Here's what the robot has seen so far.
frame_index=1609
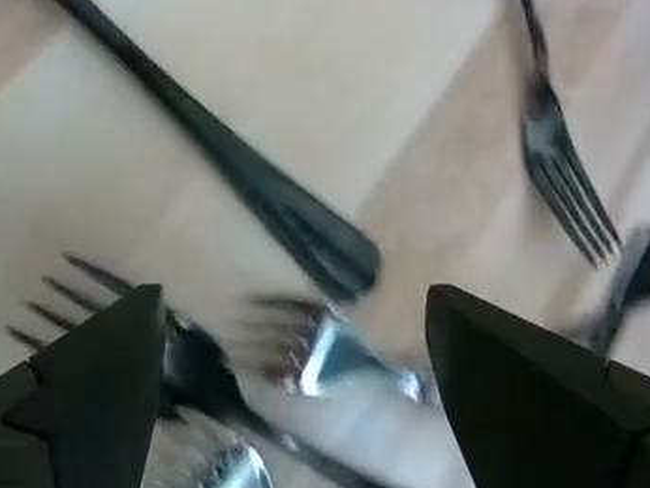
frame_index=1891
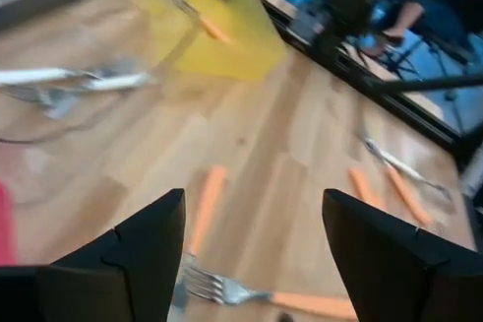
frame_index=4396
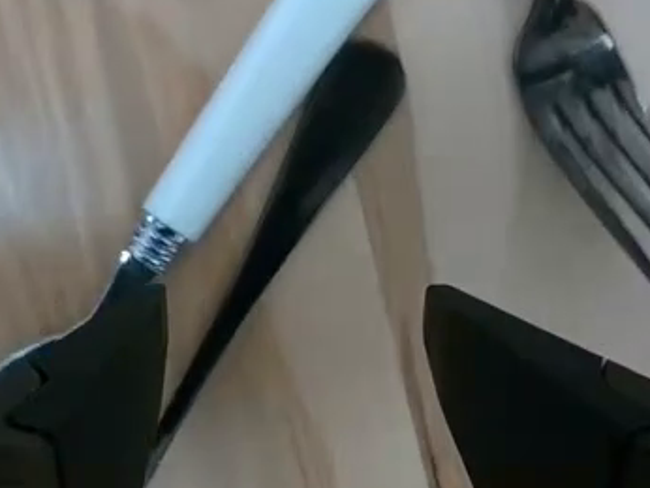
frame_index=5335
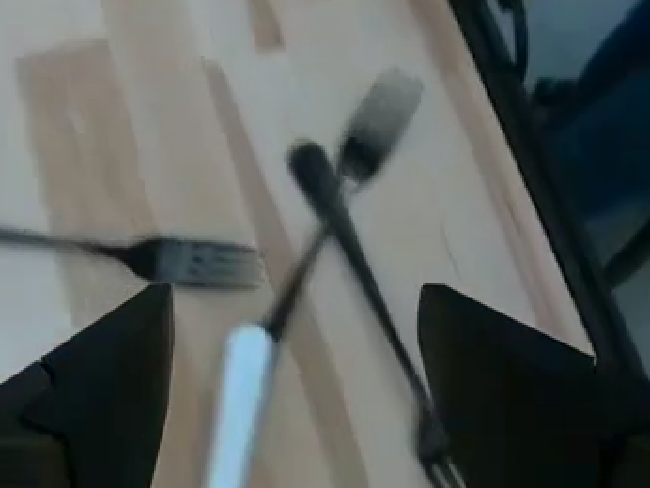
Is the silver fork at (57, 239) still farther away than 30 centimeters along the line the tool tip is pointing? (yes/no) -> No.
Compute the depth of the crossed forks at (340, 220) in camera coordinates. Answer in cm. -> It's roughly 29.2 centimeters from the lens.
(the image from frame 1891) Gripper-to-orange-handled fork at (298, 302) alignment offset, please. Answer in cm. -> 6.2 centimeters to the right and 19.6 centimeters down, then it's aligned.
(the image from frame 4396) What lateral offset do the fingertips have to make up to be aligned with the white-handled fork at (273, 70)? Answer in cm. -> Best guess: 0.4 centimeters to the left.
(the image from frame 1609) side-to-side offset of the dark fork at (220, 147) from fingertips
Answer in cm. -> Estimate: 1.5 centimeters to the left.
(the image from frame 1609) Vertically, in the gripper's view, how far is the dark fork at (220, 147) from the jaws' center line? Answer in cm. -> 2.0 centimeters up relative to the gripper axis.
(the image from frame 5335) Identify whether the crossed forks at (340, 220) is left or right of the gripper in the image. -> Right, no doubt.
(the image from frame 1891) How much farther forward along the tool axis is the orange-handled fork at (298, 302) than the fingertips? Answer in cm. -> Roughly 14.6 centimeters.
